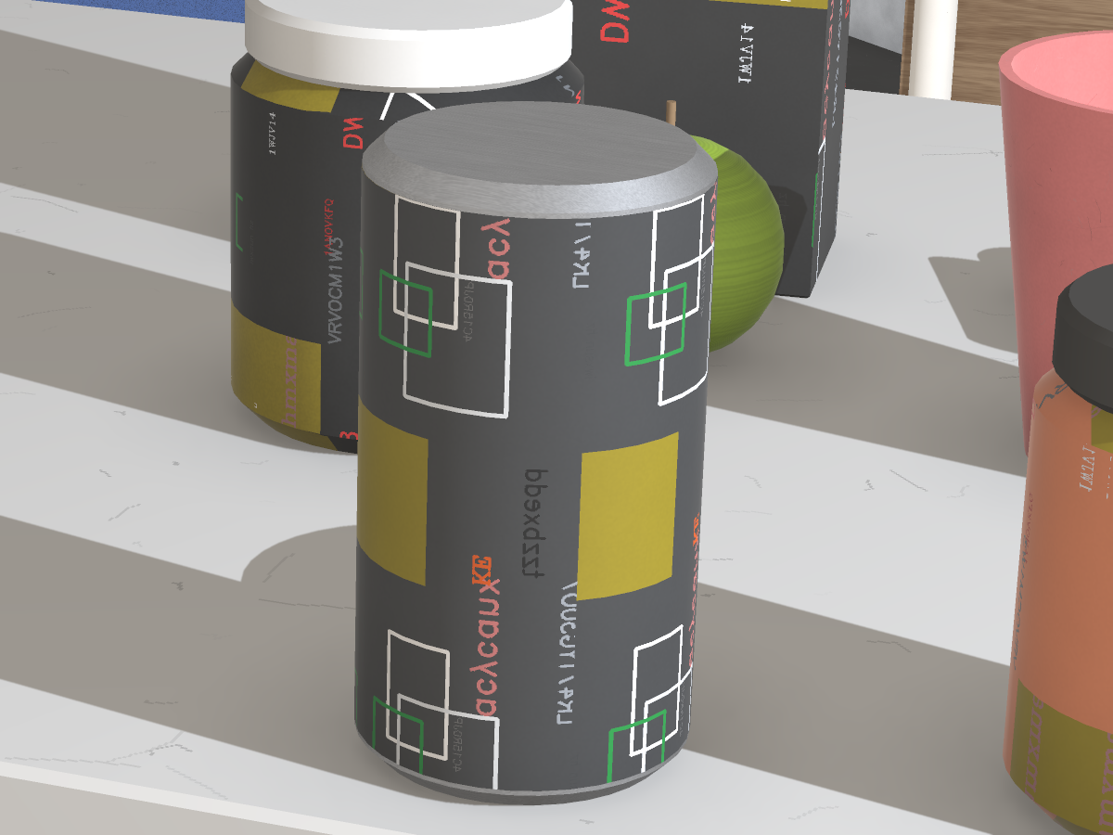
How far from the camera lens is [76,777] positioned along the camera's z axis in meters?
0.646

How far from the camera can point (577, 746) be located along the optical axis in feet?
2.079

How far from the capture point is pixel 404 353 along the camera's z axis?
0.616 m

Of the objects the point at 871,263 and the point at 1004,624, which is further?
the point at 871,263

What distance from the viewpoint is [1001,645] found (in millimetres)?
719

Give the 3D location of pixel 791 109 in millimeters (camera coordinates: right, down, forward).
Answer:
(64, -84, 921)

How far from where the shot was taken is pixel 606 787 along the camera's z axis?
2.099 feet

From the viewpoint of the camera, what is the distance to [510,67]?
786mm

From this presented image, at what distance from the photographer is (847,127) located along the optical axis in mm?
1112

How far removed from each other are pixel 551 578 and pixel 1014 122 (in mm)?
223

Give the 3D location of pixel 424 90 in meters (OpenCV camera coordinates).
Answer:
(-0.030, -0.075, 0.780)

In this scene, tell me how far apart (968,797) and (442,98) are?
0.223m

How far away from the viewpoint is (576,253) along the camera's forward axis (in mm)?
600

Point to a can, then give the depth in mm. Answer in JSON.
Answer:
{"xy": [530, 446], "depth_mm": 611}

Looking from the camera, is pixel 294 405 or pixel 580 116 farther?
pixel 294 405

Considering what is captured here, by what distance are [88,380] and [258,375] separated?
6.1 centimetres

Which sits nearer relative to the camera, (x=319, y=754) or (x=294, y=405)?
(x=319, y=754)

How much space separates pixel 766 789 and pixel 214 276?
339 millimetres
